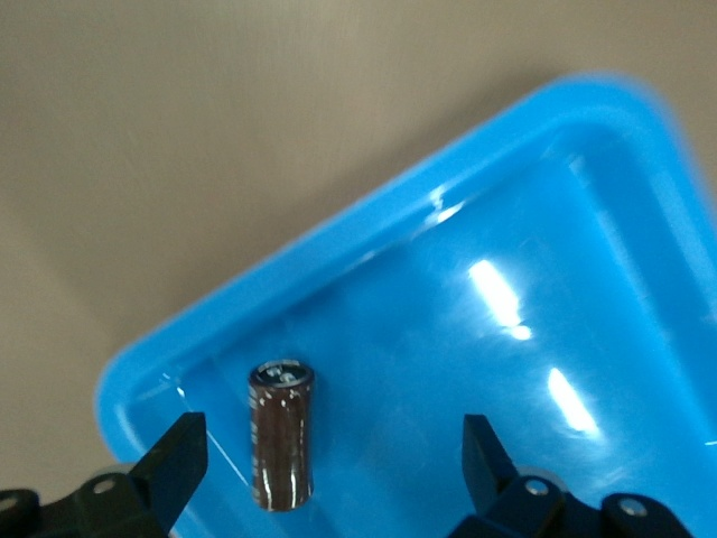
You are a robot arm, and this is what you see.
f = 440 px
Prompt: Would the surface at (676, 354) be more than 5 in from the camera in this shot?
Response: yes

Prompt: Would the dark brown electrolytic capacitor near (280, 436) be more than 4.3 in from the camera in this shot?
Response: yes

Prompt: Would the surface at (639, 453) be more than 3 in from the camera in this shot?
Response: yes

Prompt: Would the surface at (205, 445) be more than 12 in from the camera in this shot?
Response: no

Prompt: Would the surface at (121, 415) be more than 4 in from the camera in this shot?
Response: yes

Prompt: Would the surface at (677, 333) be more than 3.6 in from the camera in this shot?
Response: yes

